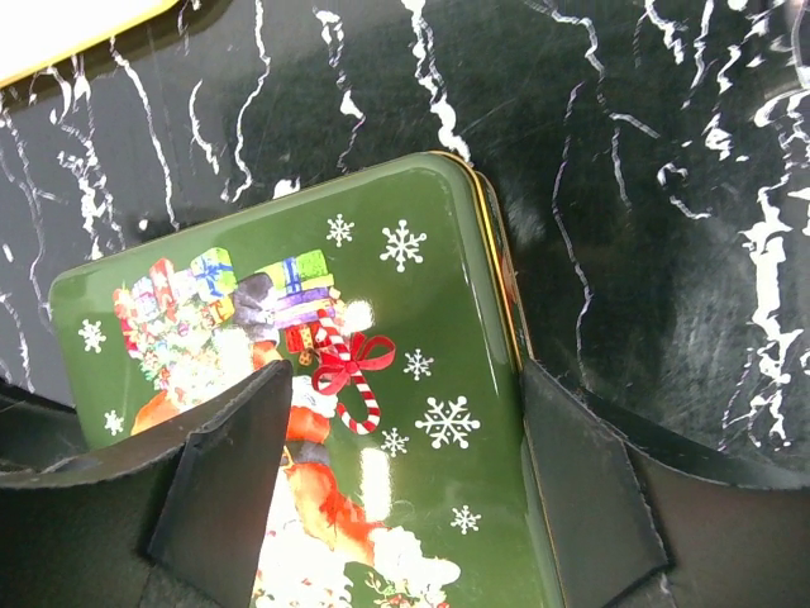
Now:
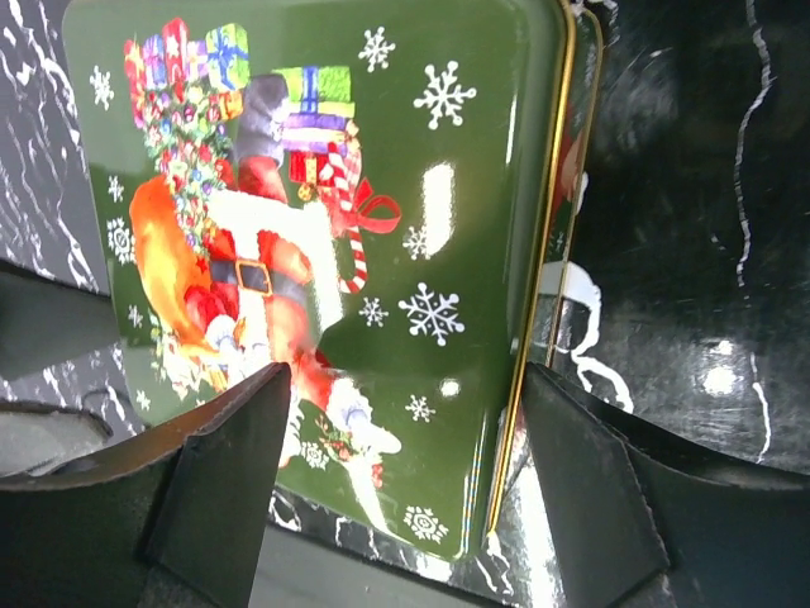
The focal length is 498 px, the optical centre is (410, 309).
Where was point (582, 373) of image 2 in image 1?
hidden
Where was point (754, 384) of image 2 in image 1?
hidden
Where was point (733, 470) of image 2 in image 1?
on the gripper
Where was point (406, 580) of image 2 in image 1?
out of view
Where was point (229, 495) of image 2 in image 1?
on the gripper
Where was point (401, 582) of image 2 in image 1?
out of view
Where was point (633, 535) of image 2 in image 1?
on the gripper
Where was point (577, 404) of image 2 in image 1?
on the gripper
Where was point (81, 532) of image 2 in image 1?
on the gripper
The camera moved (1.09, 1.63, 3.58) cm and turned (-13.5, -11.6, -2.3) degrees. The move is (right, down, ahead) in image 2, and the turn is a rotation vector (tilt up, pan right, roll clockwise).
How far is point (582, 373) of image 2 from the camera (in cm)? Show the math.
Match in image 1: hidden, so can't triangulate
Depth by eye ≈ 18.3 cm
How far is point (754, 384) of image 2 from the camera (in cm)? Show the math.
Match in image 1: hidden, so can't triangulate
Depth by eye ≈ 15.4 cm
